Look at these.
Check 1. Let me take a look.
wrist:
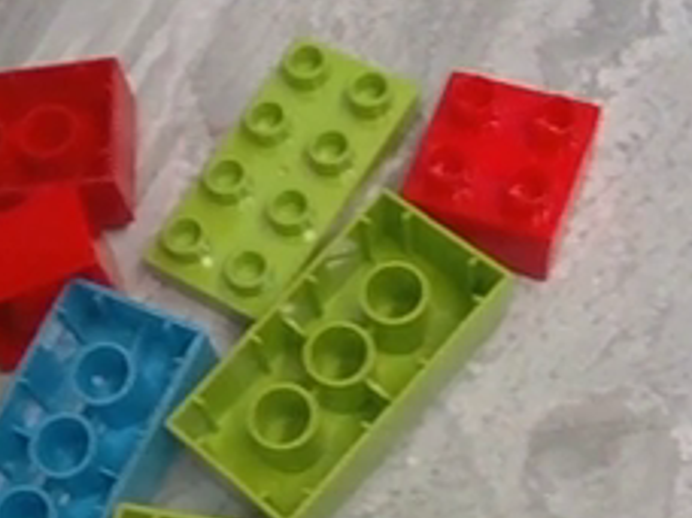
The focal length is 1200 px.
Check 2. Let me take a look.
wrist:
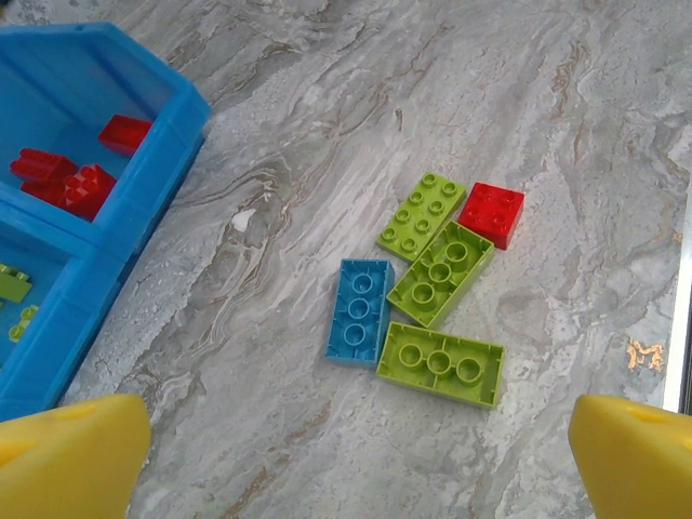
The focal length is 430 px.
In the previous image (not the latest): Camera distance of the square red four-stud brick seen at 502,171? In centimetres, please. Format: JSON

{"value_cm": 23.4}

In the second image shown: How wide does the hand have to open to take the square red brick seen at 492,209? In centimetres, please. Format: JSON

{"value_cm": 3.3}

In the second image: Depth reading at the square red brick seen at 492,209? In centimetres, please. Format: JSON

{"value_cm": 26.1}

